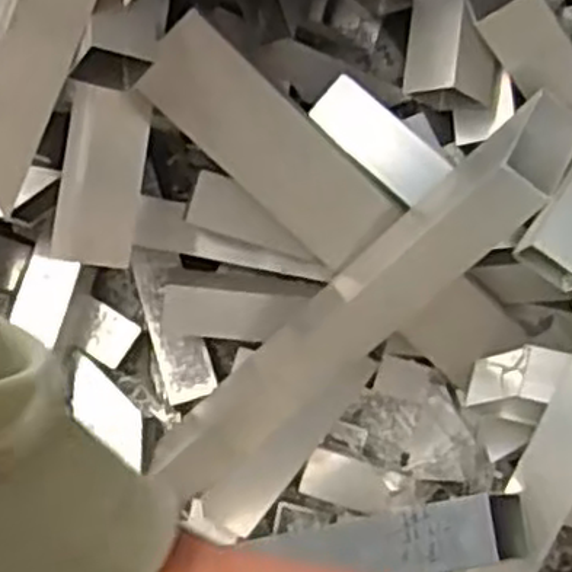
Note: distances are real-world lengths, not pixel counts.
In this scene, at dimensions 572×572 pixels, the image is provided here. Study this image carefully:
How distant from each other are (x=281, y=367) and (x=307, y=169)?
182mm

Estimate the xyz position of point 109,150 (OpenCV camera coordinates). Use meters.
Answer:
(-0.155, -0.119, 0.852)

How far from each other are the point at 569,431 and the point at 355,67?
17.13 inches

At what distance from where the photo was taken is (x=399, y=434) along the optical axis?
964 mm

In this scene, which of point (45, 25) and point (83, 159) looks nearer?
point (45, 25)

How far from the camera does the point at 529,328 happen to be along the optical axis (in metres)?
0.891

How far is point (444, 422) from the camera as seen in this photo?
0.954 m

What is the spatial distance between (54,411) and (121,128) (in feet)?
1.923

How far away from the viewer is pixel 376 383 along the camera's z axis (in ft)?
3.169

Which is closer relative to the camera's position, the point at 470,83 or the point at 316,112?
the point at 470,83

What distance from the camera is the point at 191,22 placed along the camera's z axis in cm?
74.4

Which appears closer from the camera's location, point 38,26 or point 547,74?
point 38,26

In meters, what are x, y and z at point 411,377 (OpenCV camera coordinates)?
(0.126, 0.092, 0.961)

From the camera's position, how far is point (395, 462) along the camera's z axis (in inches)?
37.84

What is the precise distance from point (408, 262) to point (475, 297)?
5.00 inches

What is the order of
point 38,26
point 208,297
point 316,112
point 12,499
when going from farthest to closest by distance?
point 208,297 > point 316,112 > point 38,26 > point 12,499

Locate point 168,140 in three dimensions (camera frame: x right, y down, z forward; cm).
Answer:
(-12.5, -15.5, 102.7)

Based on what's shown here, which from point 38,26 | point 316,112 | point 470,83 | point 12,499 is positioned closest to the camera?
point 12,499

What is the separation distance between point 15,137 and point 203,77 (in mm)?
155

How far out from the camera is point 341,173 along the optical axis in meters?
0.817

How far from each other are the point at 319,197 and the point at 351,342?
0.129m

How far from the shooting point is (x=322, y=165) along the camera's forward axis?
81.2cm

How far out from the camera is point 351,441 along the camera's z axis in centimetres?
95.8
